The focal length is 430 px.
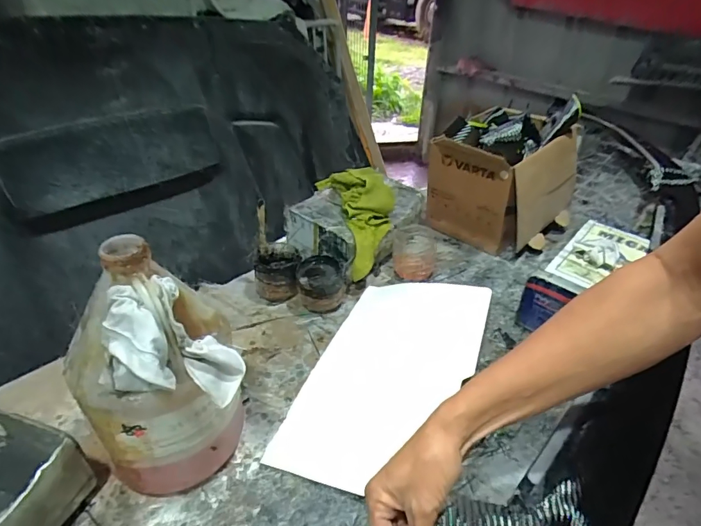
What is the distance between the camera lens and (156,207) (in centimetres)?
140.6

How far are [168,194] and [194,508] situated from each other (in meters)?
1.120

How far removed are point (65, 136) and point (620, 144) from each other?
1598 millimetres

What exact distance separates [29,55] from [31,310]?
2.110 feet

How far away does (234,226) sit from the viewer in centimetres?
160.0

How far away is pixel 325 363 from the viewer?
2.103 ft

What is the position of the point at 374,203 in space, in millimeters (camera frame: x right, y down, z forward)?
(45, -106, 759)

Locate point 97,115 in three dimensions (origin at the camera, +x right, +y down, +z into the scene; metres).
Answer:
(-0.696, -0.406, 1.210)

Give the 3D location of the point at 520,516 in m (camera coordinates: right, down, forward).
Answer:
(0.145, 0.215, 0.359)

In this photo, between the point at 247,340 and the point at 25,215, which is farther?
the point at 25,215

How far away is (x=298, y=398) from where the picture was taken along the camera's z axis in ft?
1.959

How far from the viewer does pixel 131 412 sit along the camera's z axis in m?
0.397

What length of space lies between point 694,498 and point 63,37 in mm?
2125

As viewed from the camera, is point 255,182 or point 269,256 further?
point 255,182

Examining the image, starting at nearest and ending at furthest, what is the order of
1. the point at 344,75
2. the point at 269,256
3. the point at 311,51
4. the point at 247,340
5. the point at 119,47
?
the point at 247,340
the point at 269,256
the point at 119,47
the point at 311,51
the point at 344,75

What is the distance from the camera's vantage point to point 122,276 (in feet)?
1.237

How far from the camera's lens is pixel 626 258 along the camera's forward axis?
683mm

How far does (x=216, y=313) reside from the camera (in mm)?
465

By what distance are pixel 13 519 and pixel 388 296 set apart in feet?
1.734

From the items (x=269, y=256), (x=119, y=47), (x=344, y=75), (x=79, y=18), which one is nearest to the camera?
(x=269, y=256)

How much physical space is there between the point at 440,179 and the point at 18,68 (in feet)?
3.436

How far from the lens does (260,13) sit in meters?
1.371

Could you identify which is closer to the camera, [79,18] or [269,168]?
[79,18]
